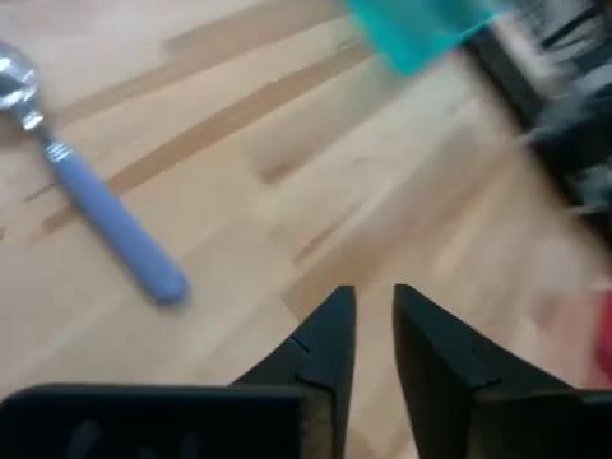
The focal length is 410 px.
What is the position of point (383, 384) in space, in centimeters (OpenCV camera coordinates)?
(4.9, 9.9, 25.9)

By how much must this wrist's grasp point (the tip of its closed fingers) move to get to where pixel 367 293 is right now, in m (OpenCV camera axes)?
(0.023, 0.024, 0.171)

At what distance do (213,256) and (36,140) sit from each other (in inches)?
4.02

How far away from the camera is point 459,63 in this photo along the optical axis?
18.05 inches

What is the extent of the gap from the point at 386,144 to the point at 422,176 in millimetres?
43

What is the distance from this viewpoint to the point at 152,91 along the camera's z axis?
0.254 meters

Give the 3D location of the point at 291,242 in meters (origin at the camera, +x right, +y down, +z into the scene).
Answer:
(-0.009, 0.008, 0.264)

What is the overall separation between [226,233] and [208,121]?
0.075 metres

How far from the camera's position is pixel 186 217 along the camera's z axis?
236 millimetres

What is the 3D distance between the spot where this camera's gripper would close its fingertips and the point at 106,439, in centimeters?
8.1

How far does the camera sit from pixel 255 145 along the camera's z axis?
0.277m

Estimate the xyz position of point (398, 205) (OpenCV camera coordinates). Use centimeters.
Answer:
(7.4, -1.9, 32.5)

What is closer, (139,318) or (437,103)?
(139,318)

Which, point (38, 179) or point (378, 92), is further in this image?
point (378, 92)

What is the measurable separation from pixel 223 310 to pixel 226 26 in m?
0.204

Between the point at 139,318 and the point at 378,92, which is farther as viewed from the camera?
the point at 378,92

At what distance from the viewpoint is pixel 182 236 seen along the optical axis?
0.759 ft

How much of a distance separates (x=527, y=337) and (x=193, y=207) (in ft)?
0.982

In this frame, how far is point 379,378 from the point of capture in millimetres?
260

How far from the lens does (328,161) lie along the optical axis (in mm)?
304

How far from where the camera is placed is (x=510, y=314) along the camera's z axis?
34.7 centimetres

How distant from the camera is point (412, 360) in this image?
84 millimetres

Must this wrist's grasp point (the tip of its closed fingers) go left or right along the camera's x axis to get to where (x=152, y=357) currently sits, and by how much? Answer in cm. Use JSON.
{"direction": "left", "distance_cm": 9.2}

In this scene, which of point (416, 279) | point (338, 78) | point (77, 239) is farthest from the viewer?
point (338, 78)

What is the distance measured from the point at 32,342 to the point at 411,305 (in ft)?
0.558

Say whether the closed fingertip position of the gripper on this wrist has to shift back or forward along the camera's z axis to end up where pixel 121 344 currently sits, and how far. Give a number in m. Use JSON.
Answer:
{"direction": "forward", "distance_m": 0.090}

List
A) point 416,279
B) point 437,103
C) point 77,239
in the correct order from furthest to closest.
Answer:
point 437,103, point 416,279, point 77,239
